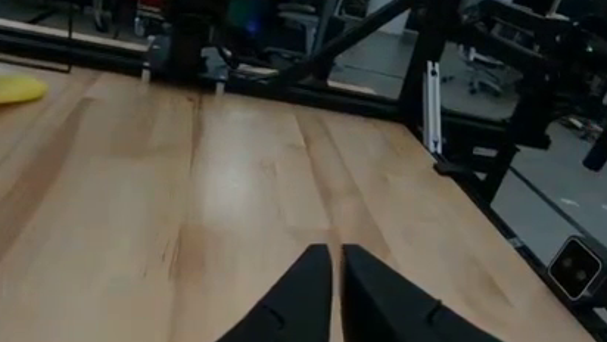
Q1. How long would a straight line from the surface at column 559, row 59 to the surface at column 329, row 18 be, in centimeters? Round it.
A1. roughly 207 centimeters

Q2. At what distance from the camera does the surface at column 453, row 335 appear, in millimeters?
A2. roughly 64 millimeters

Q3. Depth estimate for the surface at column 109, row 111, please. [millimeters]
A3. roughly 564 millimeters

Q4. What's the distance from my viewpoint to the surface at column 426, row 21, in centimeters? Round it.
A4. roughly 73 centimeters

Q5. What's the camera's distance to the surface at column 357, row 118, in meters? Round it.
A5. roughly 0.77 meters

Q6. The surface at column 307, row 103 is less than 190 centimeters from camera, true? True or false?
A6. true

